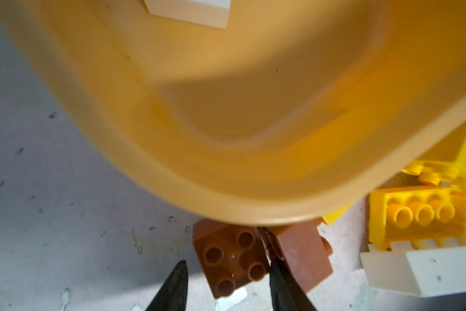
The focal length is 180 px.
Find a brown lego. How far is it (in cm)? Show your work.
Pixel: (228, 246)
Endpoints: (200, 263), (260, 239)
Apparent span = sqrt((260 - 200)^2 + (263 - 239)^2) = 65 px
Real span: about 3.0 cm
Depth = focal length * real span / apparent span = 180 * 3.0 / 65 = 8.3 cm
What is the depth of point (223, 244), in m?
0.088
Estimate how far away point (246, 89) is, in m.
0.100
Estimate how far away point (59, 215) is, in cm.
9.4
